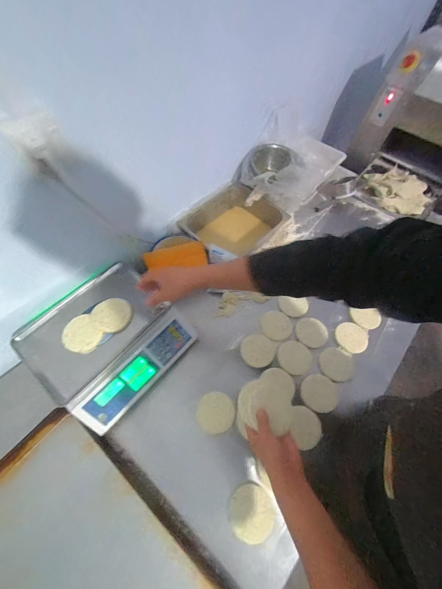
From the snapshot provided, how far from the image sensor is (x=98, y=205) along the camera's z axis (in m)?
0.577

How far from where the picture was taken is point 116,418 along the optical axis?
1.855 feet

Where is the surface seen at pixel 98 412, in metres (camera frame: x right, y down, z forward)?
(-0.297, 0.284, 0.543)

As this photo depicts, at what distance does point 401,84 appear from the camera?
860 mm

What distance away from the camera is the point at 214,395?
613 mm

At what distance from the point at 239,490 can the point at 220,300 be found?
49.1cm

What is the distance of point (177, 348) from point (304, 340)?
1.276ft

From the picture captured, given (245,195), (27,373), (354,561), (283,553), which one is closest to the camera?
(354,561)

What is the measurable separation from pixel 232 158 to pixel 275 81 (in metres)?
0.274

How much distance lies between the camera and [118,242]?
64.2 centimetres

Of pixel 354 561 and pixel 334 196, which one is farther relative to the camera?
pixel 334 196

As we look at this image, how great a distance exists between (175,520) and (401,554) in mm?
447

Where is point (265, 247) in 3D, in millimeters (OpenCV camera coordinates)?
(179, -190, 908)

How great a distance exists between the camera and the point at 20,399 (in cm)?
69.7

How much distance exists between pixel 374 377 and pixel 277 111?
37.41 inches

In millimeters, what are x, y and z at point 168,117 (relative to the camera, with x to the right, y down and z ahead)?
(-165, -558, 708)

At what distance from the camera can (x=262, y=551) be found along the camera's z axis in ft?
1.678

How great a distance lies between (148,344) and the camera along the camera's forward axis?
0.599 metres

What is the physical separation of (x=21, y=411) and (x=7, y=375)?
0.391 feet

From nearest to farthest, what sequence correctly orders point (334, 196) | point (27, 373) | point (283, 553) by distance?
1. point (283, 553)
2. point (27, 373)
3. point (334, 196)

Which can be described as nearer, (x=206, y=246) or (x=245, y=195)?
(x=206, y=246)

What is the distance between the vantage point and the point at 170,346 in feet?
2.067

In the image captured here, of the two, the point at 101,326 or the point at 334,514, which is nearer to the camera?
the point at 334,514
